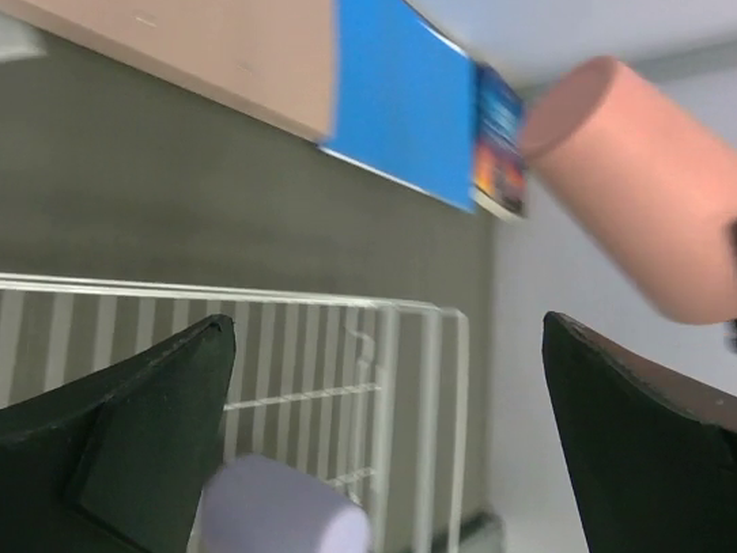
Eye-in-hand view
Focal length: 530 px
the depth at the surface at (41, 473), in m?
0.070 m

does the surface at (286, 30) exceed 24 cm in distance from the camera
yes

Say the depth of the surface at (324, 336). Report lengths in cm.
55.0 cm

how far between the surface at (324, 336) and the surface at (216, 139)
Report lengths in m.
0.221 m

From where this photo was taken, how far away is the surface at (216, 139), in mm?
449 mm

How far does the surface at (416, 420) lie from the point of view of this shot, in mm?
686 mm

